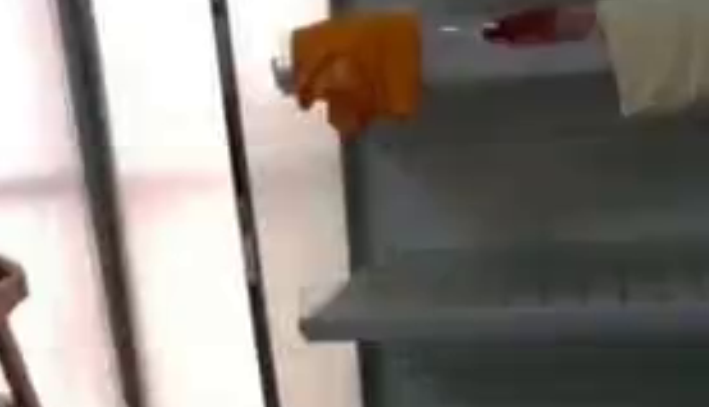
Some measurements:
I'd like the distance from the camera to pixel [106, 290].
approx. 6.9 ft
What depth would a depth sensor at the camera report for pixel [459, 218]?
approx. 5.2 ft
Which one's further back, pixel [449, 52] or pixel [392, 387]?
pixel [392, 387]
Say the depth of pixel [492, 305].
approx. 4.0 ft
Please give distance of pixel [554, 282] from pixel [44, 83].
approx. 4.5 ft
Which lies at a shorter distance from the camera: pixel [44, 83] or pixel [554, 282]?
pixel [554, 282]
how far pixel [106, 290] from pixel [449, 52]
approx. 4.1 ft
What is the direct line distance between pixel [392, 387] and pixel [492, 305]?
approx. 1.6 ft
